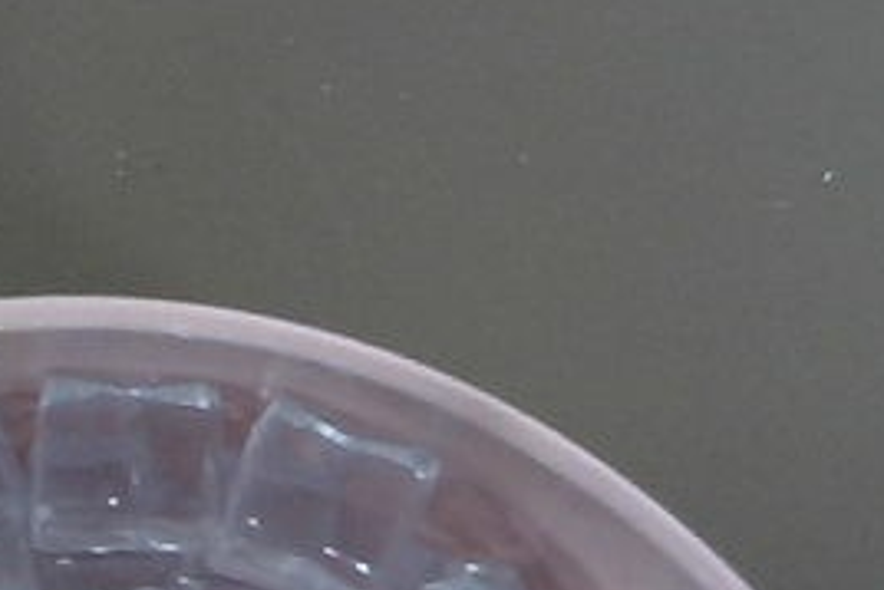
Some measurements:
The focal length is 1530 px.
Pushing the ice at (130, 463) from its left side in the image, would it travel toward the edge or the middle of the photo?
A: the edge B: the middle
B: the middle
Which way should the camera turn, right or left, for the ice to still be visible after whatever is at the centre of the current view has left the frame?
A: left B: right
A: left
